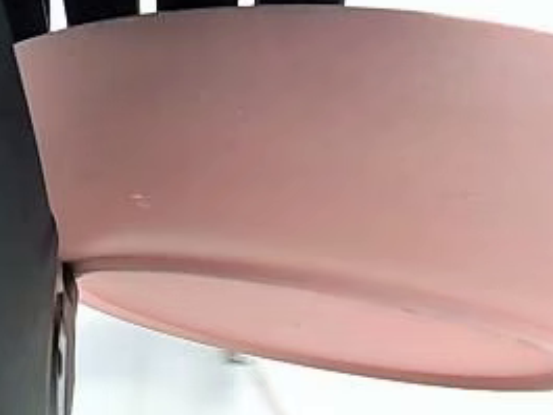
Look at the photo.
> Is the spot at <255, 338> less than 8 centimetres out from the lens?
no
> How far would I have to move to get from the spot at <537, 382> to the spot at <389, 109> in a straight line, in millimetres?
129 millimetres
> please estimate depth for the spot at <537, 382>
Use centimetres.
18.3 centimetres
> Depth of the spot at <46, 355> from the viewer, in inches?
3.1 inches
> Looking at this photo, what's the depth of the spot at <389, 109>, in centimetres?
7.8 centimetres
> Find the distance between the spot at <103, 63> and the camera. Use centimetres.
8.1 centimetres
